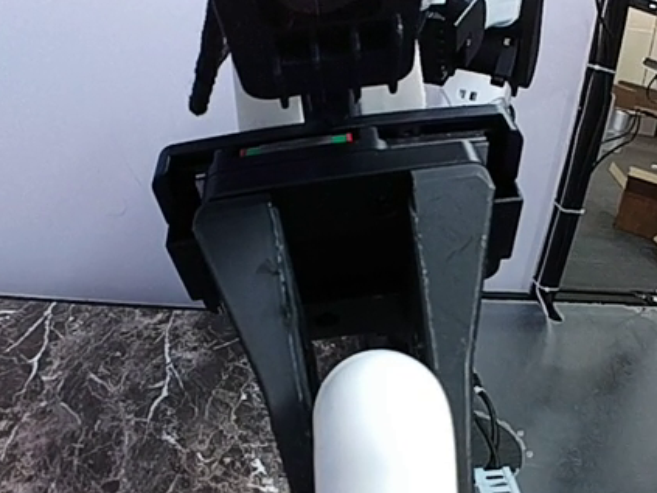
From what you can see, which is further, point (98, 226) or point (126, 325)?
point (98, 226)

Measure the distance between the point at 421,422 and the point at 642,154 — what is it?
4.86 metres

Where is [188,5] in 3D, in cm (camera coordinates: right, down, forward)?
(-17.1, -28.8, 58.3)

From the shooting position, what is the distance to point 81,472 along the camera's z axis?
0.42 meters

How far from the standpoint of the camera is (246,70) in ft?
0.38

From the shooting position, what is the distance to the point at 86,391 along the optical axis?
51.3 cm

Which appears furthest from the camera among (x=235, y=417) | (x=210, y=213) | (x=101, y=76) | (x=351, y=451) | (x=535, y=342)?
(x=535, y=342)

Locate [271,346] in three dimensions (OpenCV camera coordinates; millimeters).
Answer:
(-12, 21, 111)

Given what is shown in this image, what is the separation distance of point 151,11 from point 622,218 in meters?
3.50

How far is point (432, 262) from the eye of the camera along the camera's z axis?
115mm

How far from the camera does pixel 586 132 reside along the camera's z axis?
646 millimetres

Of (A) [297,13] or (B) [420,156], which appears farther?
(B) [420,156]

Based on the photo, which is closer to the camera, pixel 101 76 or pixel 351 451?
pixel 351 451

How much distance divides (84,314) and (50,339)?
0.06m

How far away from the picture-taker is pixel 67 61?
606 mm

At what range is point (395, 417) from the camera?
0.08 metres

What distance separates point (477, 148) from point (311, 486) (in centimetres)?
9.3

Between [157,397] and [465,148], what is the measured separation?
18.85 inches

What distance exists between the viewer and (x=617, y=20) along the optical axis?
1.877ft

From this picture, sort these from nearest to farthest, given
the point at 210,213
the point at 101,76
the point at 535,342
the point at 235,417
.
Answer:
the point at 210,213 → the point at 235,417 → the point at 101,76 → the point at 535,342

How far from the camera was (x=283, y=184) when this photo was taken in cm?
13.0

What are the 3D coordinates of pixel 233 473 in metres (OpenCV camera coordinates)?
(-0.087, 0.199, 0.440)
